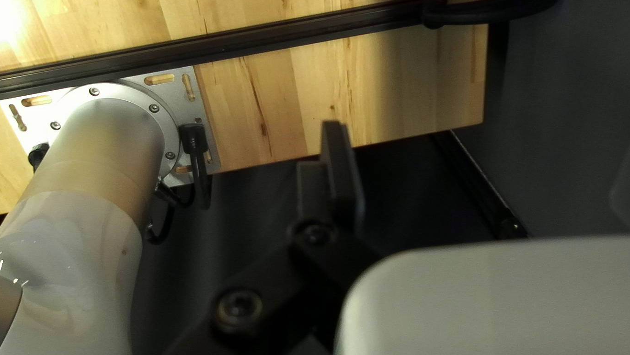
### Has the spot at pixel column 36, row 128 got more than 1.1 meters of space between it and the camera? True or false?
False.

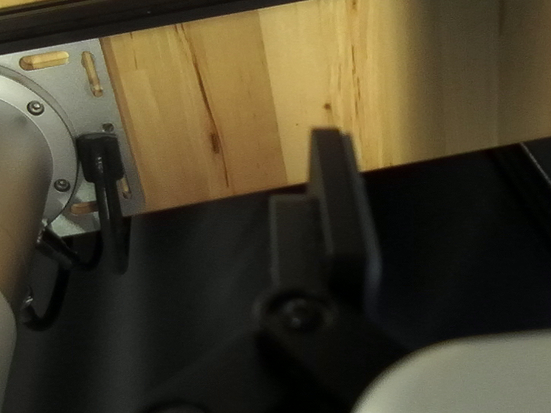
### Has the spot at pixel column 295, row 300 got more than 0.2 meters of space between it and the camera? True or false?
False.

